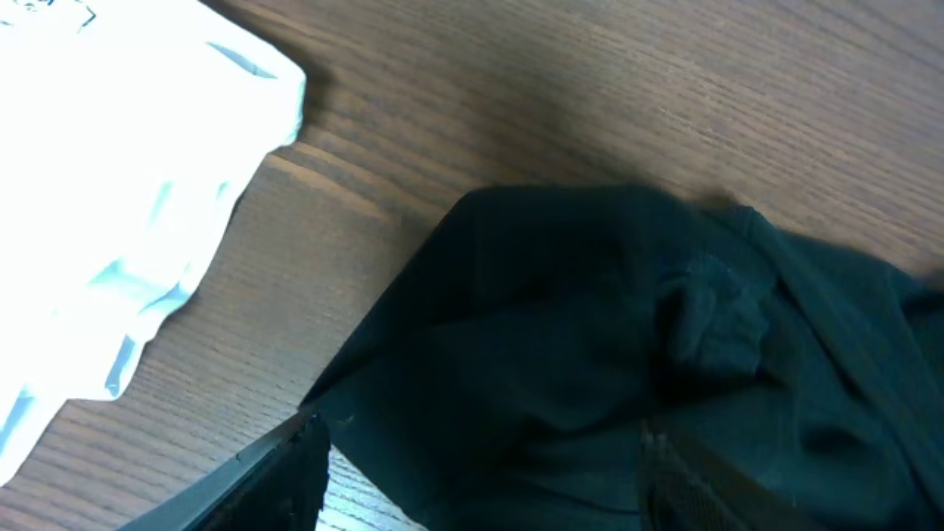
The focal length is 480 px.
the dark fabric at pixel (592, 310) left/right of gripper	right
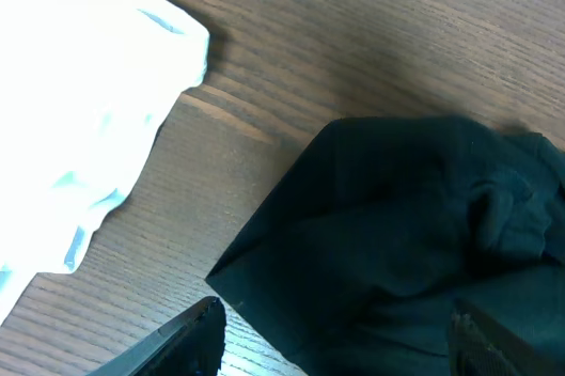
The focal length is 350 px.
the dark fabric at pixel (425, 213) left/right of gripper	right
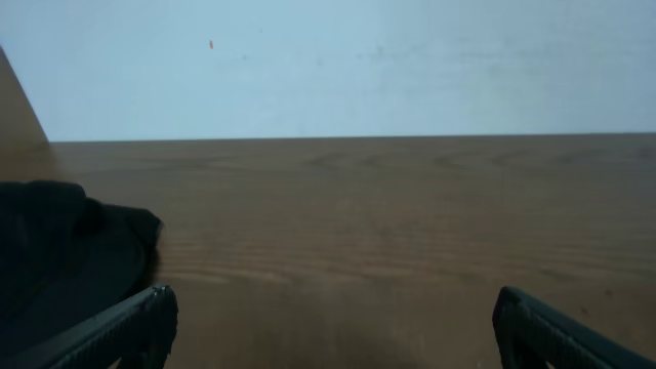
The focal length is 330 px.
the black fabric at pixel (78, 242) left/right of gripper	left
